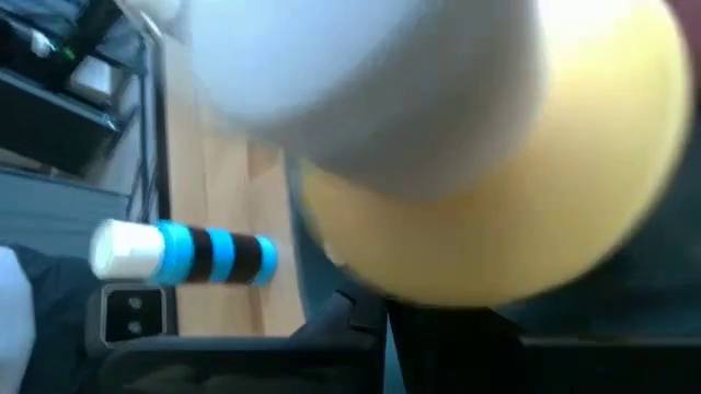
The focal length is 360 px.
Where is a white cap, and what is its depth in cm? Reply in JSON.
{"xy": [127, 245], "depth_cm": 16.6}
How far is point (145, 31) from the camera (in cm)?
41.5
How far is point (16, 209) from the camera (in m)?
1.97
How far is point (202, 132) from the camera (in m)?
0.32
